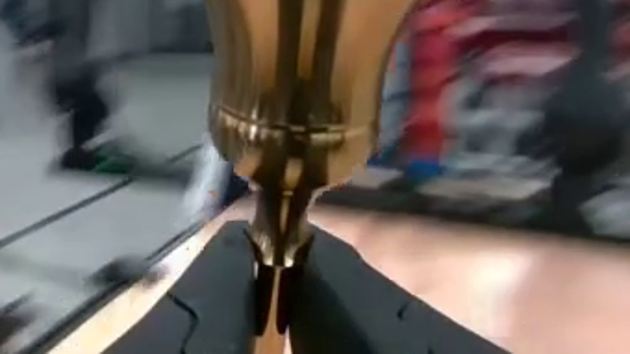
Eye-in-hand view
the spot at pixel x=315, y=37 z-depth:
7.6 cm
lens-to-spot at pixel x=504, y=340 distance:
48.3 cm
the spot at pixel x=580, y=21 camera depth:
65.6 cm
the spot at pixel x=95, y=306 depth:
48.2 cm
